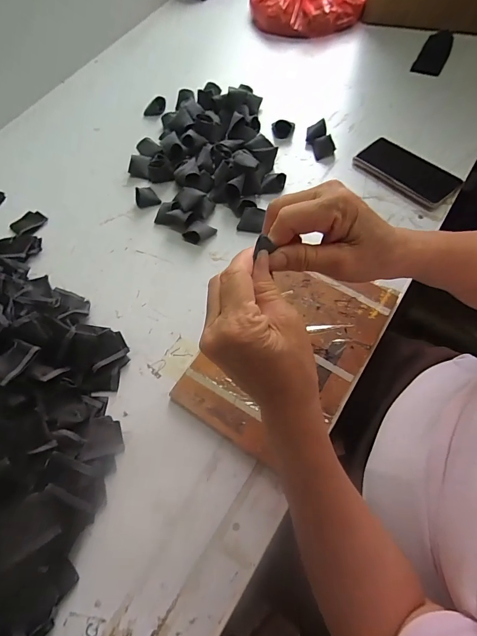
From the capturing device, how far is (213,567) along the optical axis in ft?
1.19

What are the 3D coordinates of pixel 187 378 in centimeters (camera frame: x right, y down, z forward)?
(-6.5, 7.7, 44.2)

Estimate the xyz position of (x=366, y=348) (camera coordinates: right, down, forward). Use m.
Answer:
(0.161, 0.038, 0.439)

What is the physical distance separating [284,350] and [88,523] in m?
0.32

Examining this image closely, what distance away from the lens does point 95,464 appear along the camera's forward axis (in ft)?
1.30

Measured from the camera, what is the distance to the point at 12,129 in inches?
30.93

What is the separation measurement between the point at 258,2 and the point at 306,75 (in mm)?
181

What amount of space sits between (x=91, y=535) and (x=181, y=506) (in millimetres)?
103

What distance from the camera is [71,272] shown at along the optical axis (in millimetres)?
555

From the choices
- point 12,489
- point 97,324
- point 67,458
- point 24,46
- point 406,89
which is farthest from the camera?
point 24,46

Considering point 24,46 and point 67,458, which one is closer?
point 67,458

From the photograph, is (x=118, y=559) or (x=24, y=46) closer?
(x=118, y=559)

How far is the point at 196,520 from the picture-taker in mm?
384

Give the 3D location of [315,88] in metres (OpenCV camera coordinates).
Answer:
(0.196, -0.588, 0.895)

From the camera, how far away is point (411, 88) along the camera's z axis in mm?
664

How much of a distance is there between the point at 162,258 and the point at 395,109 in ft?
1.67

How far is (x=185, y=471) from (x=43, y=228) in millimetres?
479

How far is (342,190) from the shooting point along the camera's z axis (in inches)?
9.08

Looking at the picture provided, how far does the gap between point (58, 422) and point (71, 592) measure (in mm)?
172

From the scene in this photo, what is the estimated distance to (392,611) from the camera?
23.0cm

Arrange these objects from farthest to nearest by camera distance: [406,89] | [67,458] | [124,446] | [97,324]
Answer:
[406,89], [97,324], [124,446], [67,458]

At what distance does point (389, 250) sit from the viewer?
9.66 inches

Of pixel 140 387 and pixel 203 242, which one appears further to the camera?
pixel 203 242
